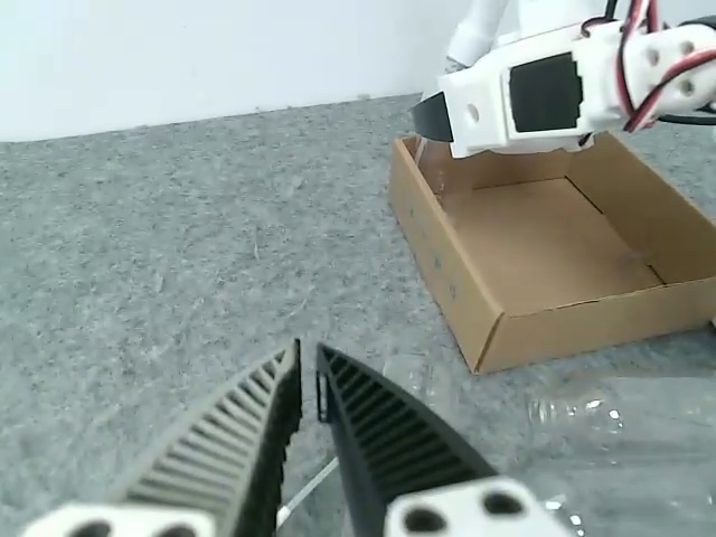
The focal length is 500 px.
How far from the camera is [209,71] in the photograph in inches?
20.13

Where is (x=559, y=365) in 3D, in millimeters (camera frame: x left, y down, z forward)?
(-126, 58, 316)

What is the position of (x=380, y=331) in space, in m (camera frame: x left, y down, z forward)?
(-0.016, 0.040, 0.343)

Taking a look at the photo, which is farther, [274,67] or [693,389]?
[274,67]

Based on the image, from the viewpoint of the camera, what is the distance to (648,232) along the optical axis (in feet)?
1.292

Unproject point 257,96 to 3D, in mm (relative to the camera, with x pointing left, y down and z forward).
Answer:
(107, -189, 543)

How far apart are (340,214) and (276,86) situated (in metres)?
0.210

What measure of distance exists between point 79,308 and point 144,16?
282 millimetres

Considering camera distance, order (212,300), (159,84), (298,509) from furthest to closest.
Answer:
(159,84)
(212,300)
(298,509)

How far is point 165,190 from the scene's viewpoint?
42.8 cm

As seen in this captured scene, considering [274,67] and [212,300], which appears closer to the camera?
[212,300]

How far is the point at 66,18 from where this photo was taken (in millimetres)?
441

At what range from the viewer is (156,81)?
1.645 ft

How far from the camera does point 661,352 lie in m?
0.322

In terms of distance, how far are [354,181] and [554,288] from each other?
0.188 m

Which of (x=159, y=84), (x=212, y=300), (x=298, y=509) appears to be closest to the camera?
(x=298, y=509)

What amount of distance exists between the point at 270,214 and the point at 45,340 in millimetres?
181

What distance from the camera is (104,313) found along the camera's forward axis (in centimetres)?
34.2

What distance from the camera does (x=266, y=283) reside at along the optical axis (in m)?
0.367

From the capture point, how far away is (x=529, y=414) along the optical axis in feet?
0.961

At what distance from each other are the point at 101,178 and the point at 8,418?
0.728 ft

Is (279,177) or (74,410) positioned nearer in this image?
(74,410)

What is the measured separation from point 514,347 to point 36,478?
10.73 inches
